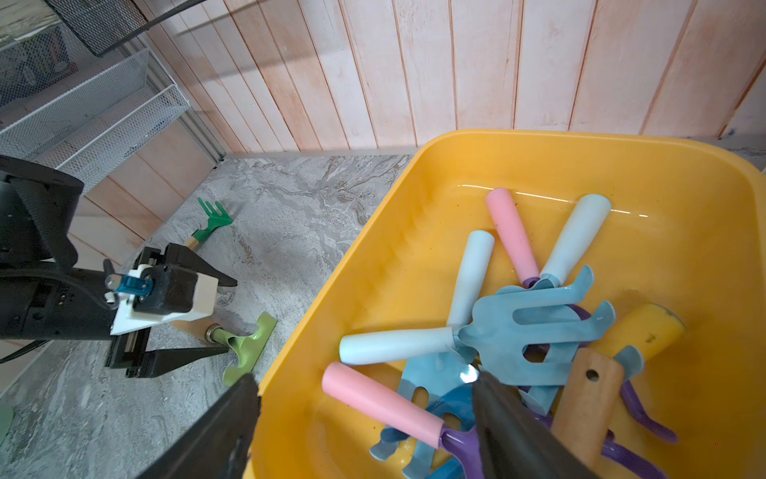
From the camera's view, which side of the pink handle at <347, 384> should I push, right or left, to slide it toward the wooden handle at <591, 390>?
A. left B. right
A. left
Using clock directions with 12 straight ahead, is the wooden handle at <591, 390> nearer 9 o'clock or 3 o'clock for someone in front of the camera facing it?
A. 3 o'clock B. 9 o'clock
B. 9 o'clock
